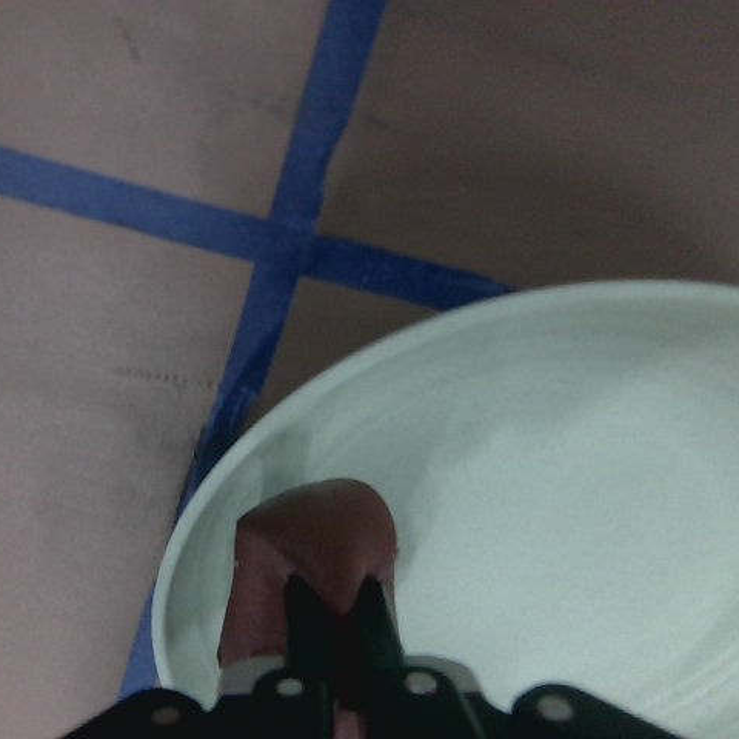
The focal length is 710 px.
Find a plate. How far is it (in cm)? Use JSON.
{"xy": [551, 493], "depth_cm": 18.3}
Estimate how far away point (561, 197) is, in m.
0.148
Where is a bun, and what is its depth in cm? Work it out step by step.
Position in the image: (313, 539)
Edges: (229, 603), (389, 511)
Size in the image = sqrt((389 - 229)^2 + (603 - 511)^2) = 185 px
Physical size ≈ 4.0 cm
Depth = focal length * physical size / size in the image = 710 * 4.0 / 185 = 15.4 cm
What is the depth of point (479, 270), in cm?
15.6
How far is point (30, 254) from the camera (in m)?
0.154
